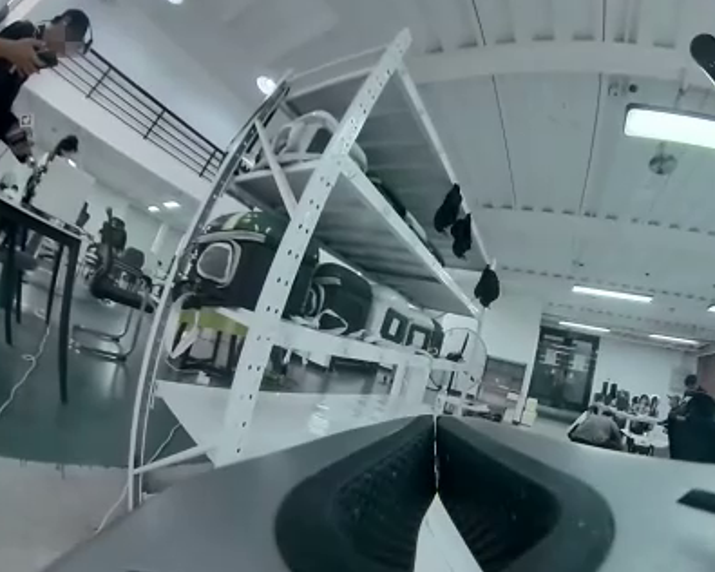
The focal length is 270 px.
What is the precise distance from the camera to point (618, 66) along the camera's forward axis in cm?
76.3

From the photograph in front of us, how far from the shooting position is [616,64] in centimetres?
76.8

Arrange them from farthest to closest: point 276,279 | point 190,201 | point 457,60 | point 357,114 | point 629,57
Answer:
point 190,201
point 457,60
point 629,57
point 357,114
point 276,279

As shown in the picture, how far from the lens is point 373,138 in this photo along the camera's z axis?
110.0 centimetres

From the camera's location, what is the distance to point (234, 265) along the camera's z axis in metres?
0.689

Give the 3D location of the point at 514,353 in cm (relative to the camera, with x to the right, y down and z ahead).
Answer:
(301.3, 137.4, 464.4)

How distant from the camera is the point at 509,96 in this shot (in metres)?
1.495

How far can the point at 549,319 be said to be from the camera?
451.3 centimetres

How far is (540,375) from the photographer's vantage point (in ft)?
14.604

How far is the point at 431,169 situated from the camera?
1.142 meters

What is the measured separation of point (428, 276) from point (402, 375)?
128.4 centimetres

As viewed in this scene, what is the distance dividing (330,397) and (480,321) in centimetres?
128.2

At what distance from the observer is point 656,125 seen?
0.774 metres

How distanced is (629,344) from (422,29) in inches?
235.65

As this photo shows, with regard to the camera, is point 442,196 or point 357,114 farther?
point 442,196

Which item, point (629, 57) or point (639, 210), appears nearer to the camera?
point (629, 57)

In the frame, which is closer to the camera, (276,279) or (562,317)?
(276,279)

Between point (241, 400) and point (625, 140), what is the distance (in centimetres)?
259.1

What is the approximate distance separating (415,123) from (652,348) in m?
6.102

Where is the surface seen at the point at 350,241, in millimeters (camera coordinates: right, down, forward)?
(-36, -203, 1266)

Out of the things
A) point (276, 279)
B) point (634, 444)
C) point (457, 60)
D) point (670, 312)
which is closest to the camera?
point (276, 279)

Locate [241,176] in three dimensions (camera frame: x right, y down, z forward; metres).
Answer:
(-0.427, -0.383, 0.955)

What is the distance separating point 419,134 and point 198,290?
916 millimetres
